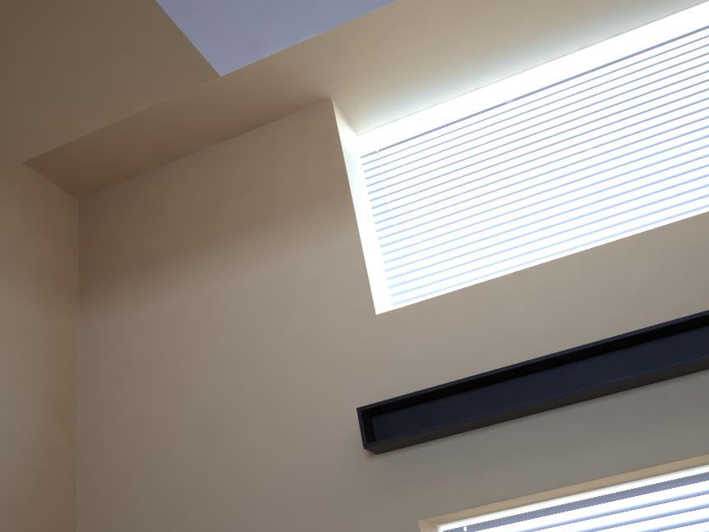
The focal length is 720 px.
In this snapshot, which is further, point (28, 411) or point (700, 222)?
point (28, 411)

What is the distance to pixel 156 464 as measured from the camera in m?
4.30

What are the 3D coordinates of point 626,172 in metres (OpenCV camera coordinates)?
(1.61, -0.55, 4.32)

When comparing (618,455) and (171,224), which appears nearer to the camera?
(618,455)

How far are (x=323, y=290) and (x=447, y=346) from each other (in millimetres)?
856

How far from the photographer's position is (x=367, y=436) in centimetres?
372

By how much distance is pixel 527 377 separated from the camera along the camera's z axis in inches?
145

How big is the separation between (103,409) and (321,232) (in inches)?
70.9

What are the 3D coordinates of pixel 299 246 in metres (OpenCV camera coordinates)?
(-0.35, -0.12, 4.53)

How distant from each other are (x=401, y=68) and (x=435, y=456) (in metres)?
2.50

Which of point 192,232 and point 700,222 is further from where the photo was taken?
point 192,232

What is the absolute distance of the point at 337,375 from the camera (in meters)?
4.10

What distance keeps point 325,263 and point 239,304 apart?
2.00 ft

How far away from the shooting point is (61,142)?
3131 mm

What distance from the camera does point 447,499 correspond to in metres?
3.63

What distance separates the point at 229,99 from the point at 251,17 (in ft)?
6.78

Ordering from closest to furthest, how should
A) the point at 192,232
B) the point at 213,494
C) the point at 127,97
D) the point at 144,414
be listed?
1. the point at 127,97
2. the point at 213,494
3. the point at 144,414
4. the point at 192,232

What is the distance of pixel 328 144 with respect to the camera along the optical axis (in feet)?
15.6

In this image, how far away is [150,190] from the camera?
5.17 m

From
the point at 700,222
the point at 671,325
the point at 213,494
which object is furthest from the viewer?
the point at 213,494

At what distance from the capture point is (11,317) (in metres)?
4.36

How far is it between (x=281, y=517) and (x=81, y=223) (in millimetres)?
2715

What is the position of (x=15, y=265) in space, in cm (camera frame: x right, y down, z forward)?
(-214, 0, 454)
